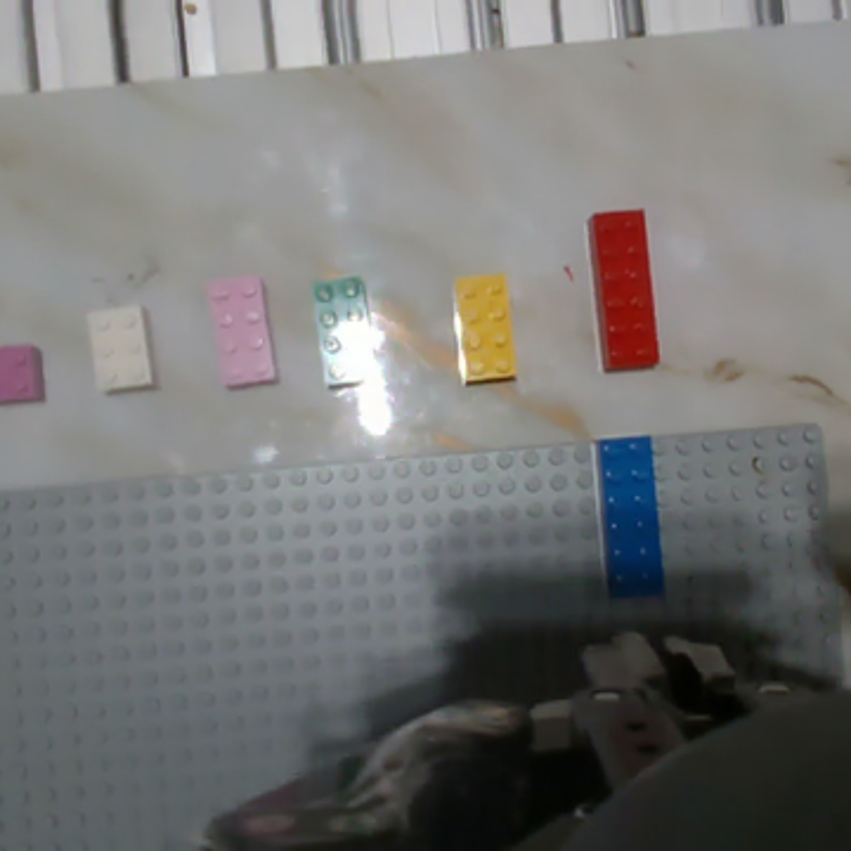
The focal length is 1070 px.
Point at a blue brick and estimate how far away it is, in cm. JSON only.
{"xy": [627, 471], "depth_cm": 33.0}
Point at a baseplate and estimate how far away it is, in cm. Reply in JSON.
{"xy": [29, 670], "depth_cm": 32.0}
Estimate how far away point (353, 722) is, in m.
0.324
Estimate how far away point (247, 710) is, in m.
0.323
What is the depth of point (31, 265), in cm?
32.5
